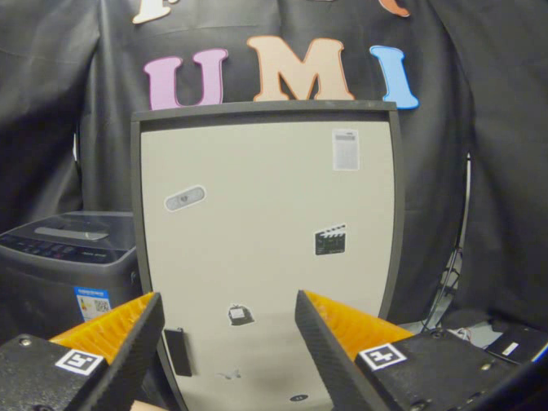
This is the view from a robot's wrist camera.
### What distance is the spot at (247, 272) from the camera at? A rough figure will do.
It's 36 centimetres away.

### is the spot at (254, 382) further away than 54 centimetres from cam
no

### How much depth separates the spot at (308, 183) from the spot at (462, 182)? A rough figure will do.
55 centimetres.

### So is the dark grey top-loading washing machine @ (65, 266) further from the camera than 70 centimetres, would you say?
no

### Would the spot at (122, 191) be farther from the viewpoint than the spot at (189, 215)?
yes

